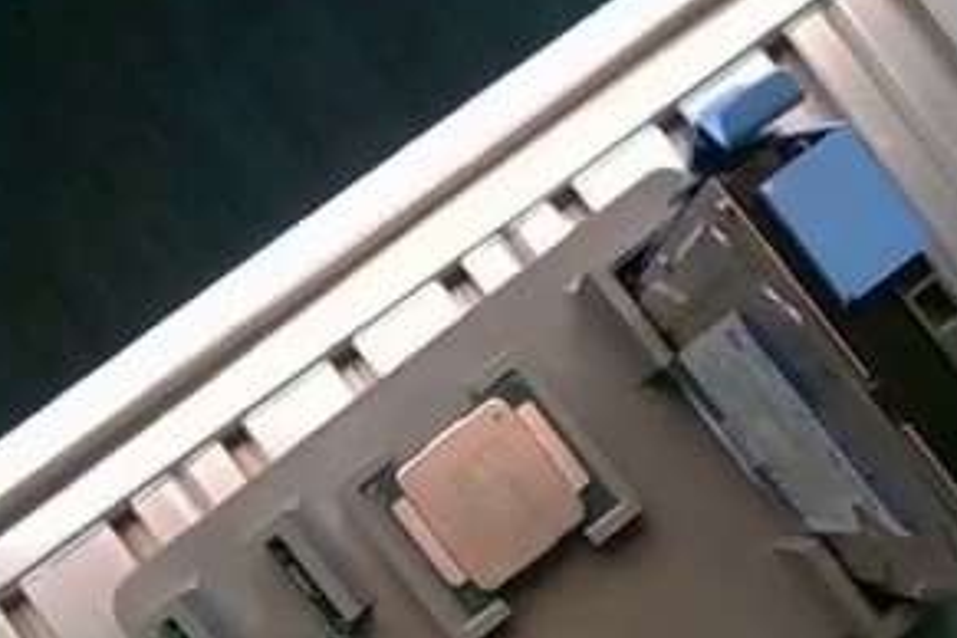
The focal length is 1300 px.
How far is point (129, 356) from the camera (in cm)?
38.1
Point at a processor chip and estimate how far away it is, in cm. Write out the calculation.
Location: (488, 494)
Endpoints: (417, 550), (565, 439)
Size in the image = √((565 - 417)² + (550 - 439)²) = 185 px
True size ≈ 5.1 cm
Depth = focal length · true size / size in the image = 1300 · 5.1 / 185 = 35.8 cm
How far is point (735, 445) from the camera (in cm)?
35.7
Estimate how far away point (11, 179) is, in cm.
123.1
